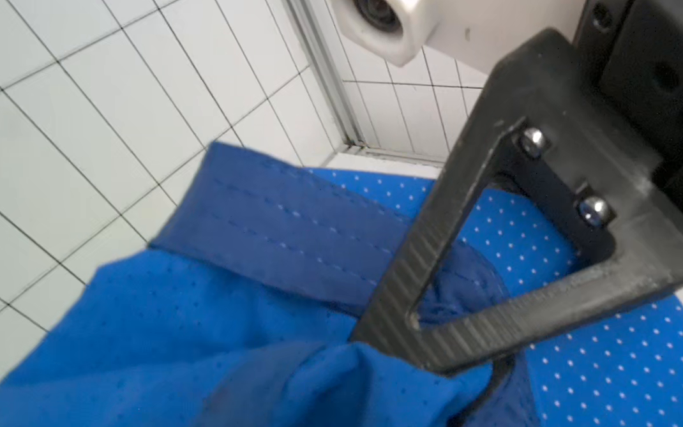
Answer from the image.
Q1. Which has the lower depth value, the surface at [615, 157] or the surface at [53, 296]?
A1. I'd say the surface at [615, 157].

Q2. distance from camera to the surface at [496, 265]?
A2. 10.3 centimeters or so.

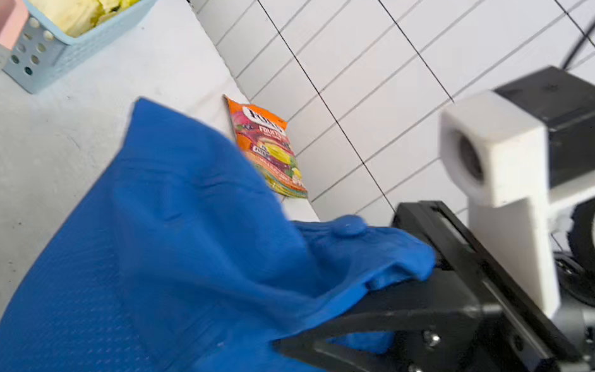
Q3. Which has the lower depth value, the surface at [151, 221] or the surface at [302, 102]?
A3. I'd say the surface at [151, 221].

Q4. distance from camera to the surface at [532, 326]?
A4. 18.4 centimeters or so.

